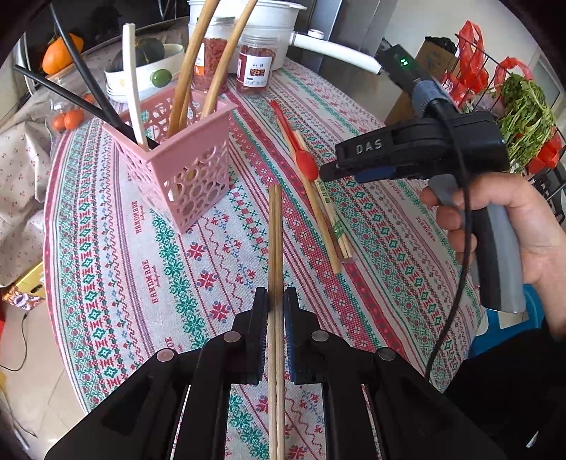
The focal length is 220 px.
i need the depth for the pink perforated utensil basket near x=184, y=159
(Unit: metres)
Roughly 0.128 m.
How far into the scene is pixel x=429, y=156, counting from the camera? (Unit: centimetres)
Roughly 11.1 cm.
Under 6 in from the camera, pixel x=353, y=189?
Nope.
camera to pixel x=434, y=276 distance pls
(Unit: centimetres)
Roughly 20.9 cm.
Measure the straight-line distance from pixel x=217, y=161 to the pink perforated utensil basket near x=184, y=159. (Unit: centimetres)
Roughly 4.1 cm.
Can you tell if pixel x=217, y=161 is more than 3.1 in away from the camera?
Yep.
